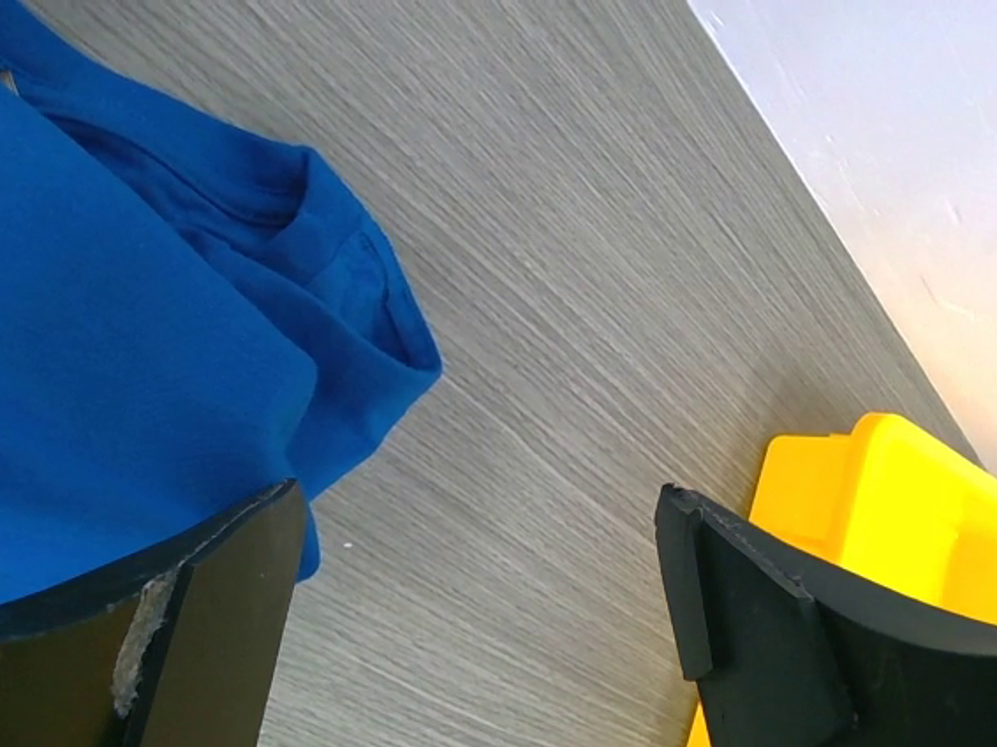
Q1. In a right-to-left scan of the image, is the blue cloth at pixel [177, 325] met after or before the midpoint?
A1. after

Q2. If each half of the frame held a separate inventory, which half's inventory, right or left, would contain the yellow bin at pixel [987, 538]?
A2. right

